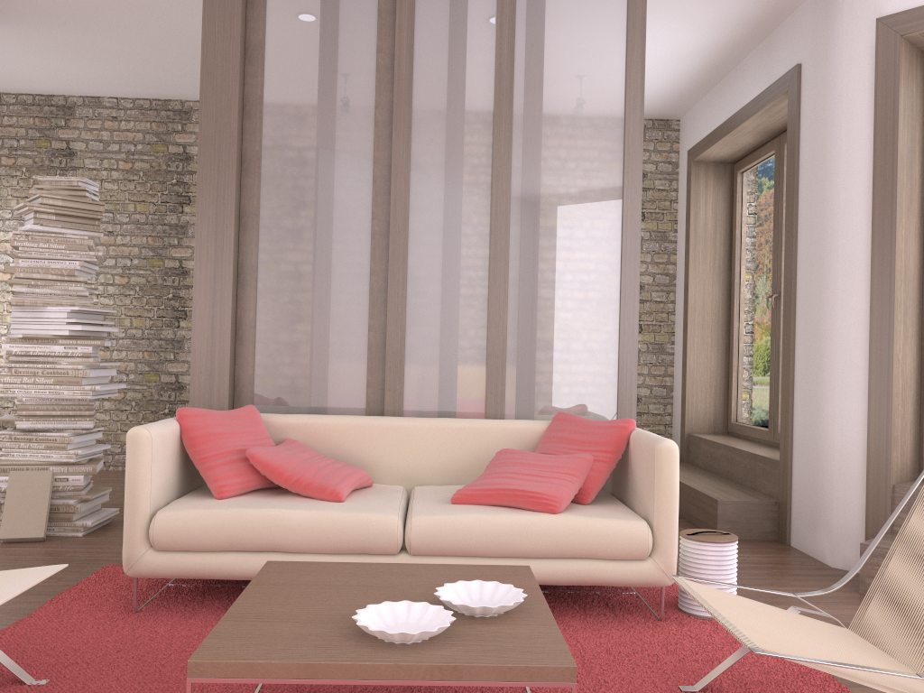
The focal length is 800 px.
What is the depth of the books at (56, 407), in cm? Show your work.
Edge pixels: (16, 406), (95, 406)
Real size ~ 46.7 cm
Size in the image = 95 - 16 = 79 px
Distance = focal length * real size / size in the image = 800 * 46.7 / 79 = 472.9 cm
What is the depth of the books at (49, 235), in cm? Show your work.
Edge pixels: (12, 233), (97, 236)
Real size ~ 51.3 cm
Size in the image = sqrt((97 - 12)**2 + (236 - 233)**2) = 85 px
Distance = focal length * real size / size in the image = 800 * 51.3 / 85 = 482.8 cm
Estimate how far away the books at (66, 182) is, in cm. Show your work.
Edge pixels: (34, 179), (98, 184)
Real size ~ 38.9 cm
Size in the image = sqrt((98 - 34)**2 + (184 - 179)**2) = 64 px
Distance = focal length * real size / size in the image = 800 * 38.9 / 64 = 486.2 cm
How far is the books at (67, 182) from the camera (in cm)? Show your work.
Edge pixels: (34, 179), (97, 183)
Real size ~ 38.4 cm
Size in the image = sqrt((97 - 34)**2 + (183 - 179)**2) = 63 px
Distance = focal length * real size / size in the image = 800 * 38.4 / 63 = 487.6 cm
